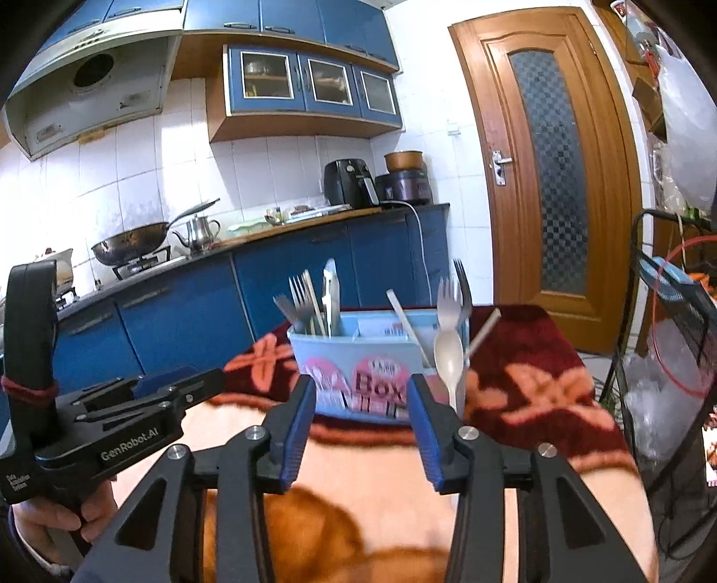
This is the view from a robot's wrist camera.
Prompt: What depth does the camera see the spot at pixel x=213, y=104 at? Reply in plain English.
Response: About 33.3 inches.

Prompt: What depth does the camera see the spot at pixel x=334, y=122 at? Reply in plain English.
Response: About 46.6 inches.

Prompt: What depth does the camera see the spot at pixel x=421, y=225 at? Reply in plain English.
Response: About 53.5 inches.

Prompt: What depth does the camera see the spot at pixel x=376, y=95 at? Reply in plain English.
Response: About 48.7 inches.

Prompt: What depth does the camera see the spot at pixel x=239, y=383 at? Reply in plain English.
Response: About 15.9 inches.

Prompt: What depth does the camera see the spot at pixel x=209, y=189 at? Reply in plain English.
Response: About 41.6 inches.

